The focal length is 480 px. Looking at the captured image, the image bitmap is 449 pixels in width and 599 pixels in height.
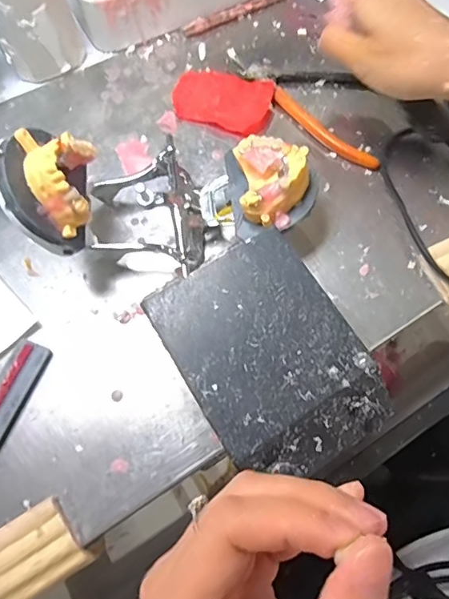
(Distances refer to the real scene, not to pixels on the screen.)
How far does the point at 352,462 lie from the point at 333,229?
0.596ft

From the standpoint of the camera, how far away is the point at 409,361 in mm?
474

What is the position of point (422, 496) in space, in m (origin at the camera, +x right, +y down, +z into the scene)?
(0.191, 0.187, 0.464)

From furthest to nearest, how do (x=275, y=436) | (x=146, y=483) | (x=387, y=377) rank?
1. (x=387, y=377)
2. (x=146, y=483)
3. (x=275, y=436)

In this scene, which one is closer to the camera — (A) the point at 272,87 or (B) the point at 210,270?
(B) the point at 210,270

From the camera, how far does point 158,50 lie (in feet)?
1.348

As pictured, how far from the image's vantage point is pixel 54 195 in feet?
0.894

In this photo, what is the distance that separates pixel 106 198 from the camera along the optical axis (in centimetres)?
36.2

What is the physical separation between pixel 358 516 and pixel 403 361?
0.339 m

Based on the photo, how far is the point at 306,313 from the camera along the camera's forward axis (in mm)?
244

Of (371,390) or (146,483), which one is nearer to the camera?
(371,390)

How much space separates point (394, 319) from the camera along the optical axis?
327 millimetres

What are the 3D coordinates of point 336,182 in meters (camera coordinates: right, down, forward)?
(0.088, -0.092, 0.362)

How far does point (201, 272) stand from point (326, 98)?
22.7cm

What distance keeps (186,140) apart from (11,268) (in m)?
0.159

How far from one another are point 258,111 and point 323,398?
9.71 inches

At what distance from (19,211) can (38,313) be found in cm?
9.7

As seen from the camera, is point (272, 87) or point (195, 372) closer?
point (195, 372)

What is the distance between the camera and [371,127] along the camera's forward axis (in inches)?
14.78

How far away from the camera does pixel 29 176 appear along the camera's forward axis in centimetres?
26.8

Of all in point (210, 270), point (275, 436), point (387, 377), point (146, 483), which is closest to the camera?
point (275, 436)

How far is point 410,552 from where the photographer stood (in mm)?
427

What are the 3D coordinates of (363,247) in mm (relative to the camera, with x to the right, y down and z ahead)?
(103, -38, 342)
